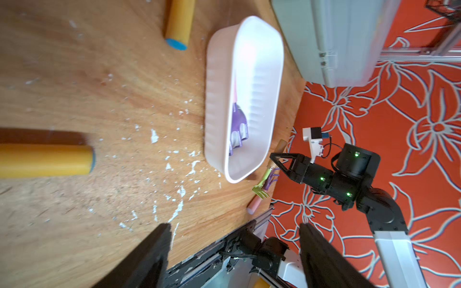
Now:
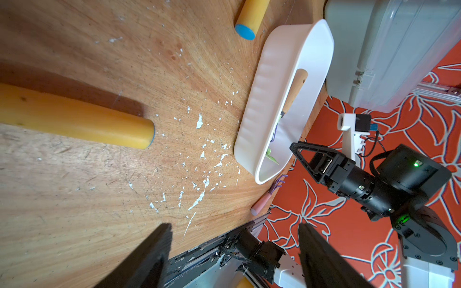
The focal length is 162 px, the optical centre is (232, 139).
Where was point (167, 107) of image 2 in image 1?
[112, 130]
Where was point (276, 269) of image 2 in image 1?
[281, 262]
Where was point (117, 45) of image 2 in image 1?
[35, 85]
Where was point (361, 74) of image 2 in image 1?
[324, 55]
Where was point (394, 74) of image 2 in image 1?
[354, 48]
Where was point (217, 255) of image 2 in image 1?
[219, 261]
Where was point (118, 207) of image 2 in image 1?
[82, 234]
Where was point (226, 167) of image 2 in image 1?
[202, 173]
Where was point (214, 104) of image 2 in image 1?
[167, 117]
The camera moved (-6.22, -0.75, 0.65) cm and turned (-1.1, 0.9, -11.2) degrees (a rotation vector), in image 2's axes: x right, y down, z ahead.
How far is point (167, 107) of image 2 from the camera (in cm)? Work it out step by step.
Same point in image 1: (112, 130)
Lens distortion: small
Without the rotation = (112, 130) rotated by (1.1, -0.9, 11.2) degrees = (112, 103)
Shift in x = 112 - 167 = -55 px
Pixels from centre = 112 - 232 = -120 px
Depth = (focal length * move right - pixels from centre * move ahead) / shift = (162 * (-6.22) - (-120) * 0.65) / (-55) = (-1007.64 - (-78)) / (-55) = -929.64 / (-55) = 16.9 cm
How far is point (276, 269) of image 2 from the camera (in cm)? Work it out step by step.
Same point in image 1: (281, 262)
Lens distortion: small, but non-square pixels can throw off triangulation
Depth by eye: about 45.3 cm
